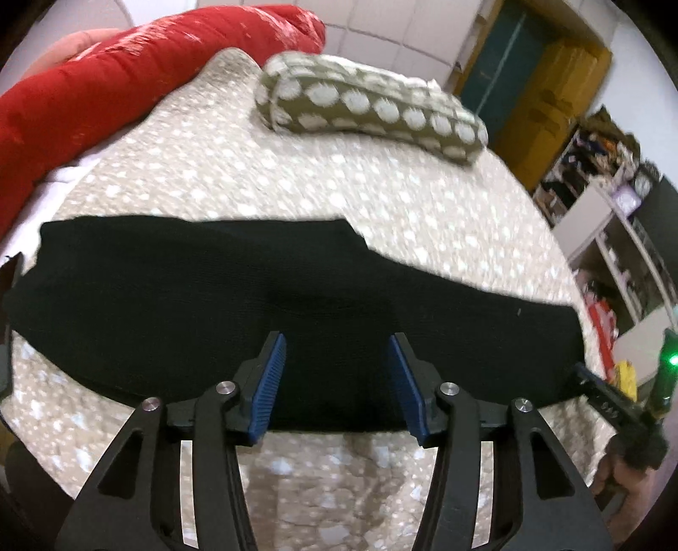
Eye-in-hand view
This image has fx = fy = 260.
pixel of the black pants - (212, 288)
